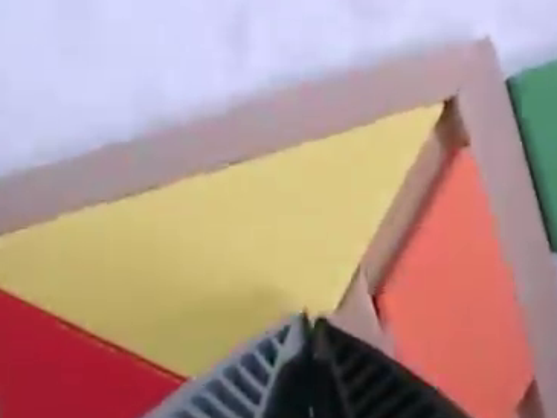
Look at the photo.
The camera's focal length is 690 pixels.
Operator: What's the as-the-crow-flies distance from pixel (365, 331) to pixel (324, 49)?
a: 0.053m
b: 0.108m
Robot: a: 0.053m
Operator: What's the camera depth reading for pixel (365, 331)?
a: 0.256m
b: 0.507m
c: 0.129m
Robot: c: 0.129m
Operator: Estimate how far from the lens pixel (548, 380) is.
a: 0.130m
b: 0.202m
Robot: a: 0.130m
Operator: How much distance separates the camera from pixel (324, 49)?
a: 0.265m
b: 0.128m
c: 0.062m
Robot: b: 0.128m
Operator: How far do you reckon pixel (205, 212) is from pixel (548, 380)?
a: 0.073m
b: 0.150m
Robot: a: 0.073m
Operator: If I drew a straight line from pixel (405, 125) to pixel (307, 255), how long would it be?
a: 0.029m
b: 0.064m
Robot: a: 0.029m
